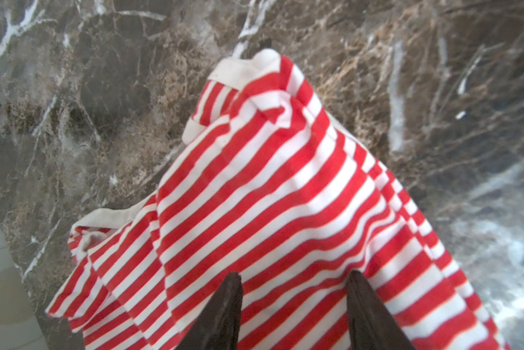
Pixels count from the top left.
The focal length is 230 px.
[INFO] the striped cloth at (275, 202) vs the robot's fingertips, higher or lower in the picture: higher
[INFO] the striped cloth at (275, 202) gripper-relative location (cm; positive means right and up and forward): (-1, +3, +2)
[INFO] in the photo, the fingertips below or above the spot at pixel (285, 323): above
